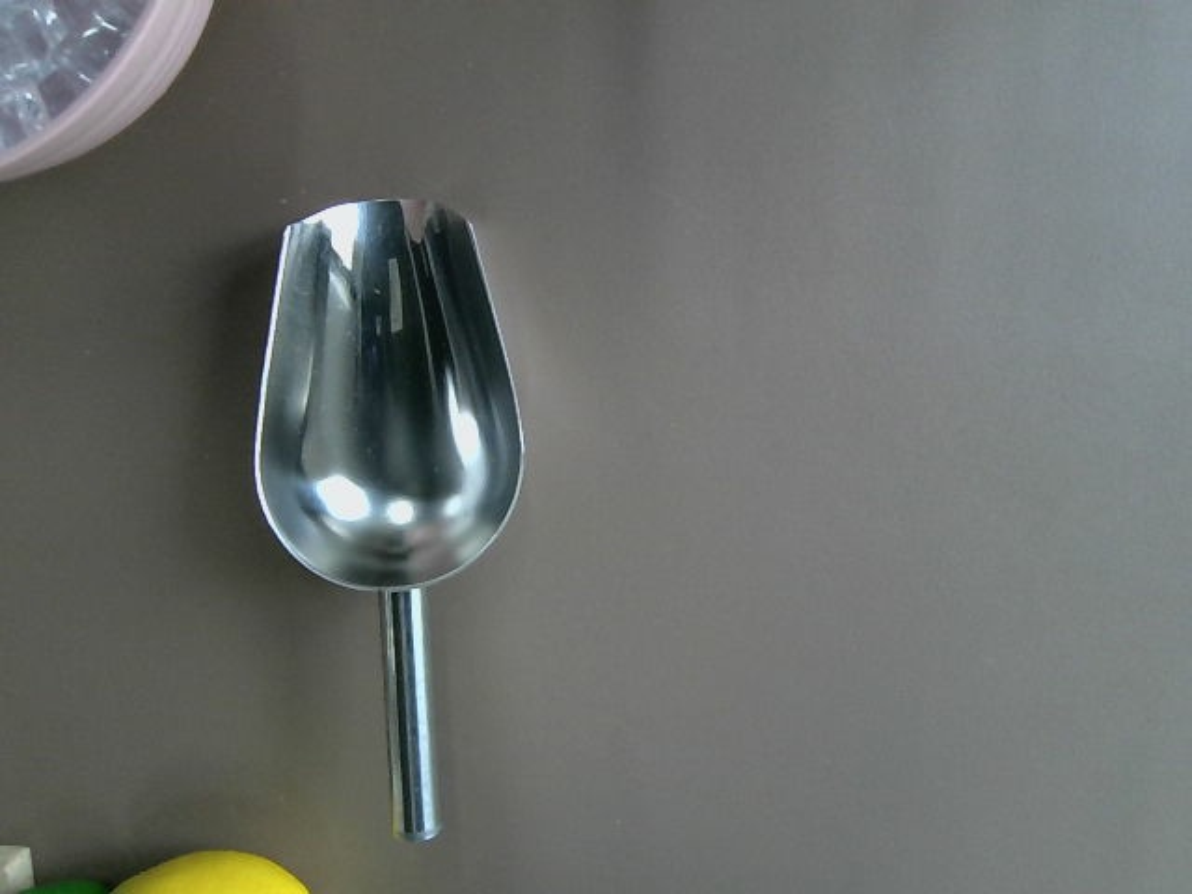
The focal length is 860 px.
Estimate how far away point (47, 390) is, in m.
0.347
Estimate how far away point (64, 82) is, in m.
0.265
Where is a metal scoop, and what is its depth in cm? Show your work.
Pixel: (386, 419)
Endpoints: (389, 202), (389, 734)
Apparent size = 734 - 202 = 532 px
Actual size ≈ 20.2 cm
Distance = focal length * actual size / apparent size = 860 * 20.2 / 532 = 32.7 cm
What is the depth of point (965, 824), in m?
0.388
